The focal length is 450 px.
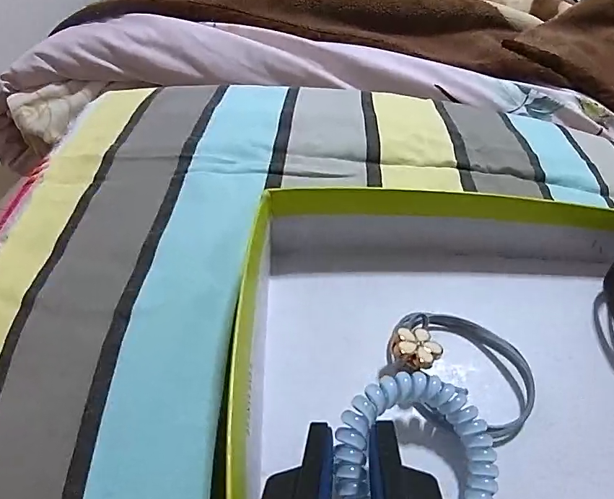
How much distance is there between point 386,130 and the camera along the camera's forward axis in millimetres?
259

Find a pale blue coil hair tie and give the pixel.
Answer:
[457, 409]

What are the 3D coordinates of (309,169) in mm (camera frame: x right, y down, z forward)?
(1, -43, 233)

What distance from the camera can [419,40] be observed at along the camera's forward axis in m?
0.58

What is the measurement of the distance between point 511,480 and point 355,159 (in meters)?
0.18

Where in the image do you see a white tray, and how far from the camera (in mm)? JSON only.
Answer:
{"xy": [251, 330], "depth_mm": 136}

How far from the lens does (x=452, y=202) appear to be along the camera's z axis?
6.78 inches

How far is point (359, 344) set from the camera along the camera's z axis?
0.15 m

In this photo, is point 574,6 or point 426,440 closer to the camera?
point 426,440

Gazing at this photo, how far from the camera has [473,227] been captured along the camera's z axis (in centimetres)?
17.9

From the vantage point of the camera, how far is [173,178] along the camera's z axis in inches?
8.95

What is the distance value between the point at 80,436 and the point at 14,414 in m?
0.03

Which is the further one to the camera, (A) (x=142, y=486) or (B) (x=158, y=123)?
(B) (x=158, y=123)

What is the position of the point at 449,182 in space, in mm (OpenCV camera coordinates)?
(75, -37, 228)

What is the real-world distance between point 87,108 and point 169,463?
10.68 inches

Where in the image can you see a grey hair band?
[507,373]

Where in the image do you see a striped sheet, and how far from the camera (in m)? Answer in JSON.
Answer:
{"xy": [139, 272], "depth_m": 0.181}

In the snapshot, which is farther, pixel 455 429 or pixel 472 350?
pixel 472 350

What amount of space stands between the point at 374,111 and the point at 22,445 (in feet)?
0.86

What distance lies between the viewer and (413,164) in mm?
238

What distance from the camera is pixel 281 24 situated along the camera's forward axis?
1.711 feet
